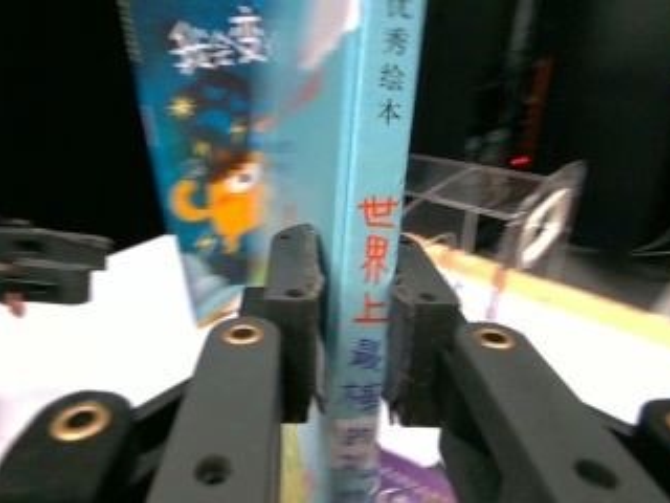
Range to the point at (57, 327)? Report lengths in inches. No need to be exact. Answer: 16 inches
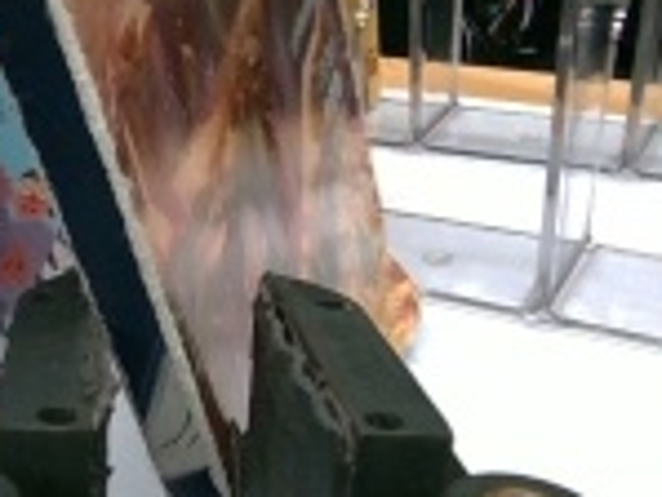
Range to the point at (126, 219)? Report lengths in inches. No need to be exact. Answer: 3 inches
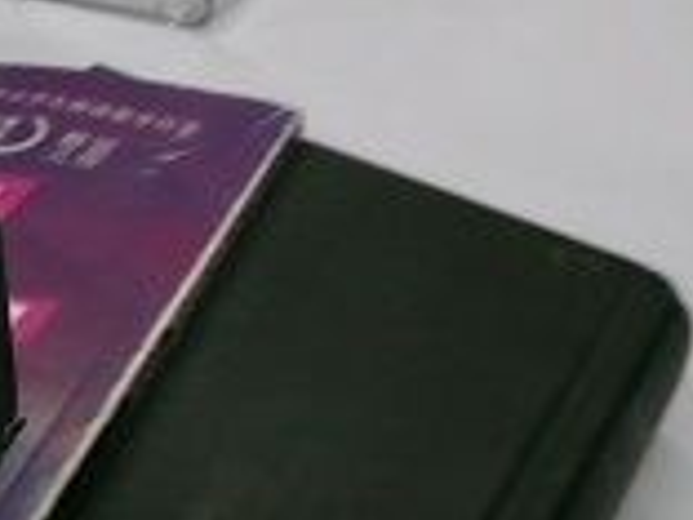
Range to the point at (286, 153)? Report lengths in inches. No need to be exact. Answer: 8 inches
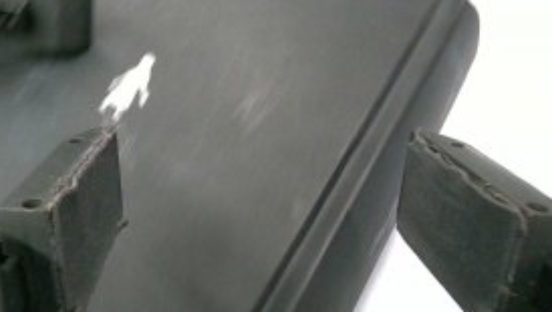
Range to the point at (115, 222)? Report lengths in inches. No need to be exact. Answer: 4 inches
